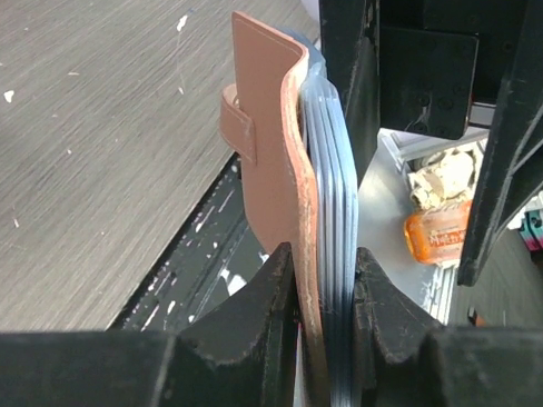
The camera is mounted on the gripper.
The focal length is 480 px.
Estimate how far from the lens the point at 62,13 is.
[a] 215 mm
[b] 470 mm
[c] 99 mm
b

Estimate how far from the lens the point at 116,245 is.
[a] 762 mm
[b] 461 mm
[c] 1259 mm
b

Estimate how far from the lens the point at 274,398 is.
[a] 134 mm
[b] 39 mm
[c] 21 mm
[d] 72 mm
d

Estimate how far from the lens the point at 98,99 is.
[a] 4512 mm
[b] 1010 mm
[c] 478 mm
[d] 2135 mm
c

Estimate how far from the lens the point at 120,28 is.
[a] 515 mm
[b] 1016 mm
a

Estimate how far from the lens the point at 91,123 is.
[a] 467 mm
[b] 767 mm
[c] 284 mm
a

